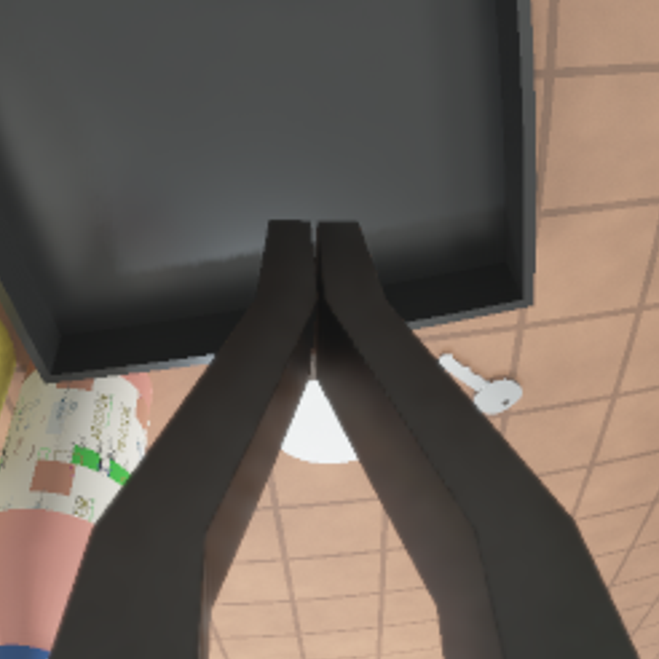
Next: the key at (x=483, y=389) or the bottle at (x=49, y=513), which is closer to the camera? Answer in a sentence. Pretty sure it's the bottle.
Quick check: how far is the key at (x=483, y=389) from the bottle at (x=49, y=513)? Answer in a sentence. My estimate is 200mm.
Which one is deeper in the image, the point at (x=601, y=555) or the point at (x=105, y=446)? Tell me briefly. Looks like the point at (x=601, y=555).
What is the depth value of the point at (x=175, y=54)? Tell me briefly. 217mm, roughly.
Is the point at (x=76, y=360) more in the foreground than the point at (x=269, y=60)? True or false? False
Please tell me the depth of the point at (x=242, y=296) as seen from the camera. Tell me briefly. 287mm, roughly.
